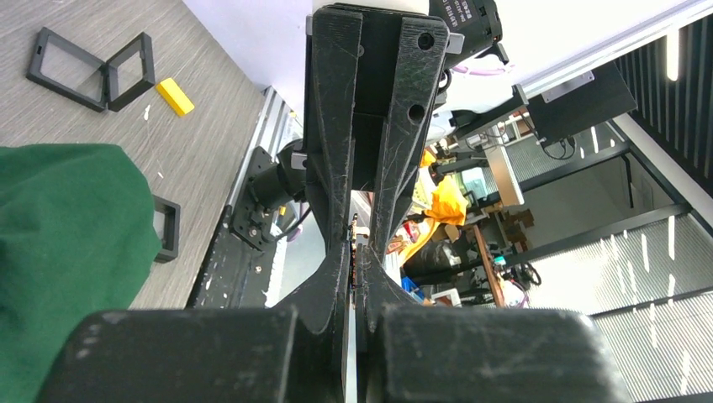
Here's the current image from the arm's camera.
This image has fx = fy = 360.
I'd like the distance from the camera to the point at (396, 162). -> The distance from the camera to the point at (396, 162) comes out to 16.5 cm.
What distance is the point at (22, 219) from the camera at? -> The distance from the camera to the point at (22, 219) is 21.0 cm.
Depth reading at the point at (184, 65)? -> The estimated depth of the point at (184, 65) from the camera is 57.1 cm.
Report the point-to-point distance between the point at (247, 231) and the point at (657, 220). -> Straight-line distance, the point at (247, 231) to the point at (657, 220): 470.4 cm.
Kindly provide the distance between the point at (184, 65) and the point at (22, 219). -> Measured point to point, the point at (184, 65) and the point at (22, 219) are 43.3 cm apart.
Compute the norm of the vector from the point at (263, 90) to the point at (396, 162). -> Measured in 3D, the distance from the point at (263, 90) to the point at (396, 162) is 70.8 cm.
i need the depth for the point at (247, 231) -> From where the picture was taken, the point at (247, 231) is about 53.8 cm away.
